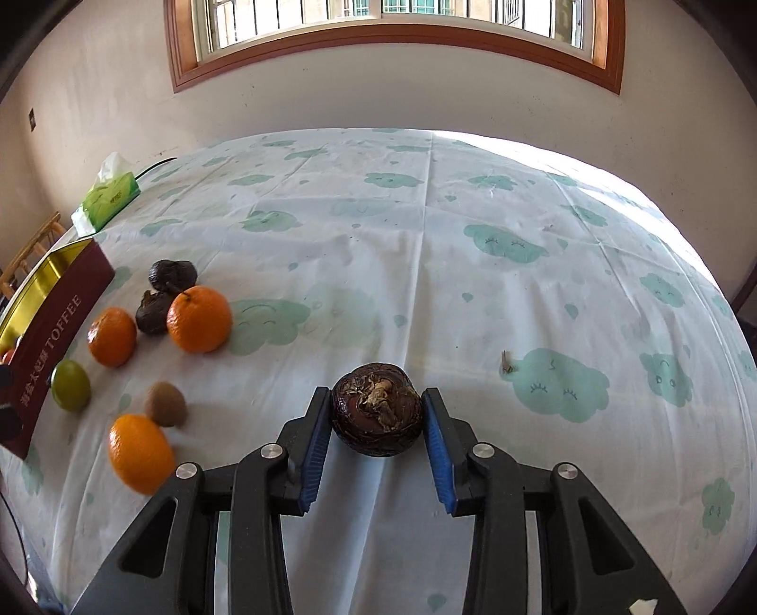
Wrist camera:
**With the gripper opened to 0.67 in, will the dark brown wrinkled fruit at x=377, y=413 fit between the fingers?**
No.

**Guess how far the dark brown wrinkled fruit at x=377, y=413 is from the lens. (in inches) No need to be exact. Use a full sentence.**
From where the picture was taken, the dark brown wrinkled fruit at x=377, y=413 is about 4 in away.

**Depth estimate for the small brown fruit at x=164, y=402, please. (in inches) No need to be exact. Use a full sentence.**
As far as I can tell, the small brown fruit at x=164, y=402 is 4 in from the camera.

**distance from the small brown fruit at x=164, y=402 to the dark brown wrinkled fruit at x=377, y=413? (in inches) No need to be exact. Use a full sentence.**
distance from the small brown fruit at x=164, y=402 to the dark brown wrinkled fruit at x=377, y=413 is roughly 4 in

